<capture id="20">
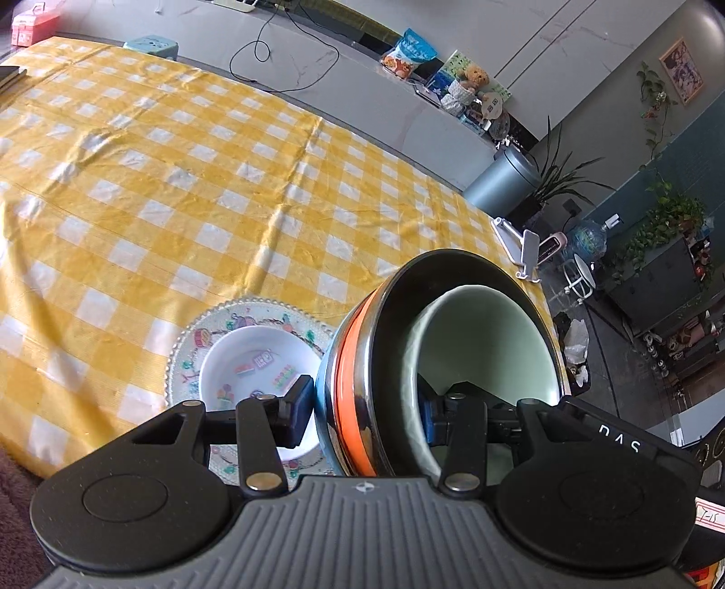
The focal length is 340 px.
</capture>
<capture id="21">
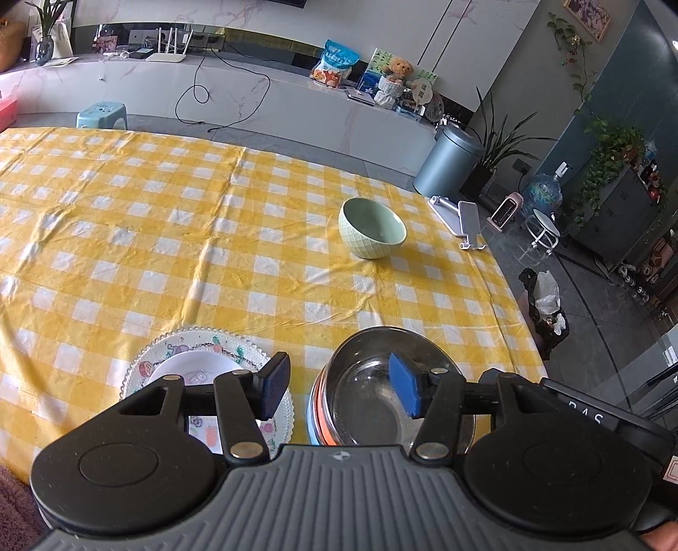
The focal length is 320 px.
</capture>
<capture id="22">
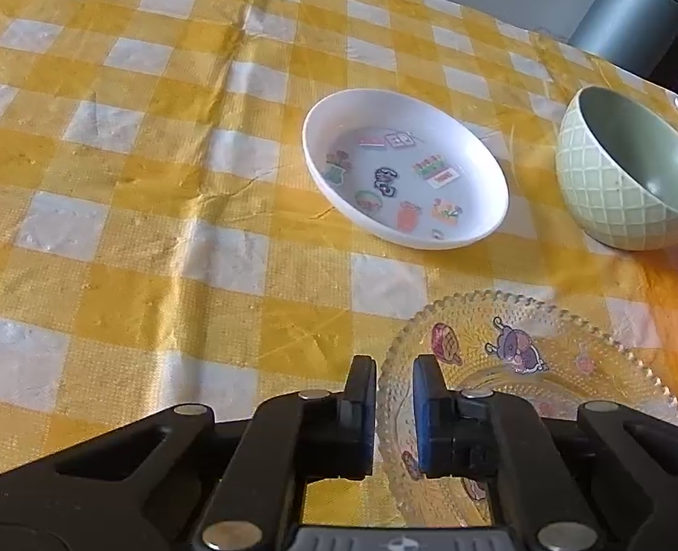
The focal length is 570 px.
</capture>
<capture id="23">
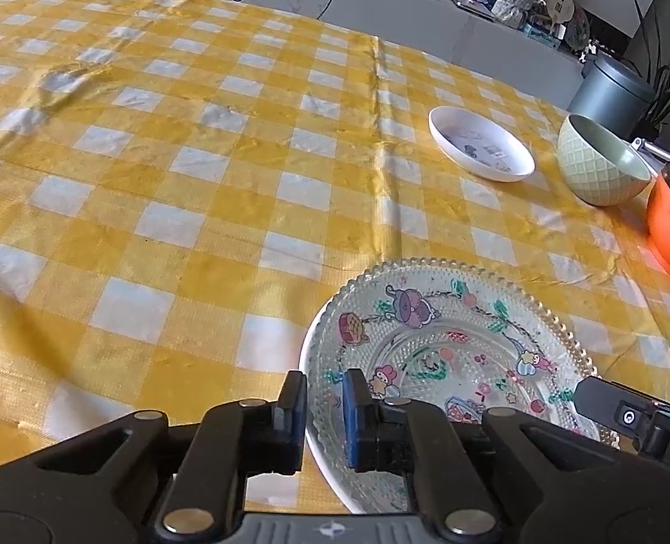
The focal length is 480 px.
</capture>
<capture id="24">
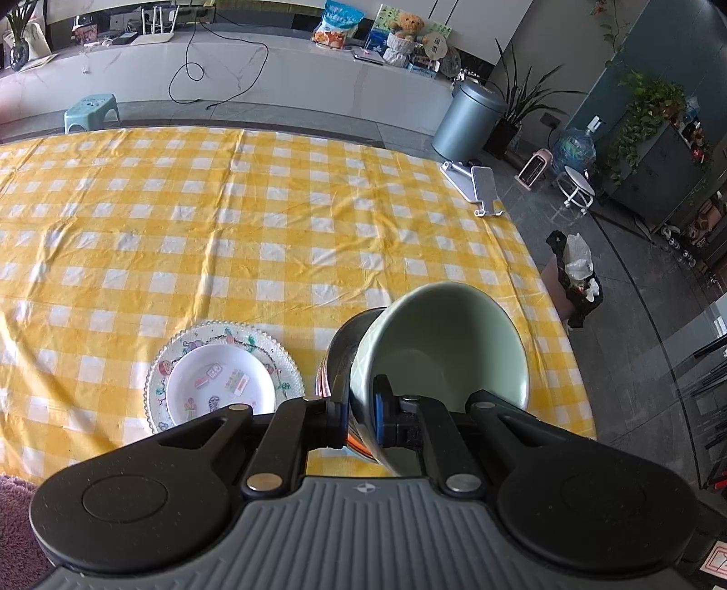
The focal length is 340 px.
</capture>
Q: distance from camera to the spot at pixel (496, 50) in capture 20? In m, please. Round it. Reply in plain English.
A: Roughly 1.2 meters from the viewpoint.
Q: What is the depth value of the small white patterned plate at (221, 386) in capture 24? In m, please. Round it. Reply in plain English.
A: Roughly 0.3 meters.
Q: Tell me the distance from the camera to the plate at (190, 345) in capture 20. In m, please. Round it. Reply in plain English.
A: Estimated at 0.2 meters.
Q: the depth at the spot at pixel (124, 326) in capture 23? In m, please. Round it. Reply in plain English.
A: It's about 0.2 meters away.
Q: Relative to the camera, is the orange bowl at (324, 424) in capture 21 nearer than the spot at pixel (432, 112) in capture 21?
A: Yes
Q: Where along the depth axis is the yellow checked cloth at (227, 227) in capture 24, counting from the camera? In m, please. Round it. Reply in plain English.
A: Around 0.4 meters.
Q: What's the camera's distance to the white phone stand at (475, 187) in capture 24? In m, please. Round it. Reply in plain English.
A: Somewhere near 0.5 meters.
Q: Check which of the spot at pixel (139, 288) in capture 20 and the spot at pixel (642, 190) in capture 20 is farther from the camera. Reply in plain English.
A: Looks like the spot at pixel (642, 190) in capture 20.
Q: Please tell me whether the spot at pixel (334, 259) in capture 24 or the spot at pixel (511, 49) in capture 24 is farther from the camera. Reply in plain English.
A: The spot at pixel (511, 49) in capture 24 lies farther out.
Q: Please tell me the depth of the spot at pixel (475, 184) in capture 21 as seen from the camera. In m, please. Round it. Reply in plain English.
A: About 1.7 meters from the camera.
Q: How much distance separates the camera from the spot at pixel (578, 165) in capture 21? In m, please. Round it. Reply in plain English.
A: 1.8 meters, roughly.
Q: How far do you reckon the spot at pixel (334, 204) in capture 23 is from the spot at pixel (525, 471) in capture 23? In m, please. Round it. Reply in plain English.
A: Roughly 0.2 meters.
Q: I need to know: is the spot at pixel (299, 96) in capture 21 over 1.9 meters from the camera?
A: No
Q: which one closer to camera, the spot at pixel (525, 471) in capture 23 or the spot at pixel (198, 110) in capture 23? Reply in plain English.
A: It's the spot at pixel (525, 471) in capture 23.
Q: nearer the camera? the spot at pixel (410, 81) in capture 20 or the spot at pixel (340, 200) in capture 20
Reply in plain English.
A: The spot at pixel (340, 200) in capture 20 is closer.
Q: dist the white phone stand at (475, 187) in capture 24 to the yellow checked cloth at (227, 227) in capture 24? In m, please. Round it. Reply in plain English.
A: They're about 0.4 meters apart.
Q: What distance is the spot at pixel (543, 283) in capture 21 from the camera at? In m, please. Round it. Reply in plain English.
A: It's 0.9 meters away.
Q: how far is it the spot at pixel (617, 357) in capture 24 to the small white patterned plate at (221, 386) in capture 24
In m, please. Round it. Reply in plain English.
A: Best guess: 1.5 meters.
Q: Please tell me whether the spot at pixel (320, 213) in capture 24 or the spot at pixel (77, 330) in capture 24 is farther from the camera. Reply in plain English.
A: The spot at pixel (320, 213) in capture 24 is deeper.
